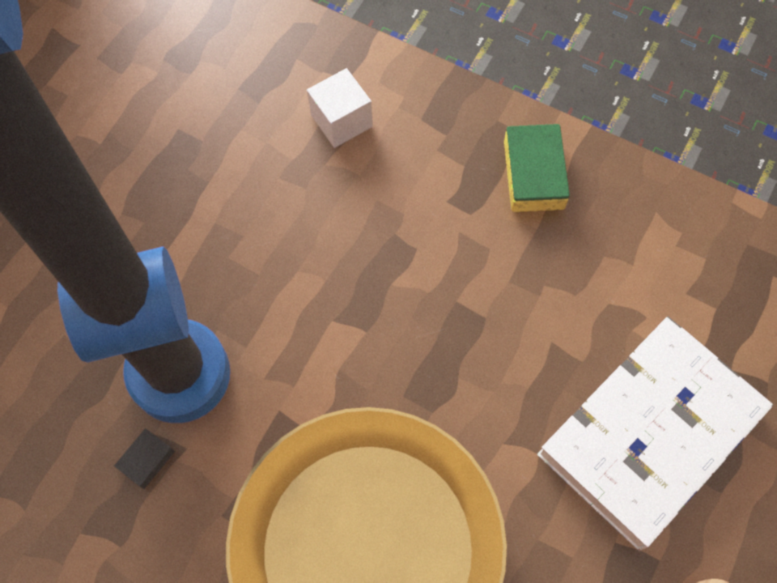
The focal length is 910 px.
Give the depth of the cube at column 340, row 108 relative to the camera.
around 94.0 cm
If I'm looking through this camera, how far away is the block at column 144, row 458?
around 84.0 cm
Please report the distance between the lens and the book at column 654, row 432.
around 82.5 cm
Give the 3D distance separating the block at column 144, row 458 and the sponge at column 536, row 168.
around 47.7 cm
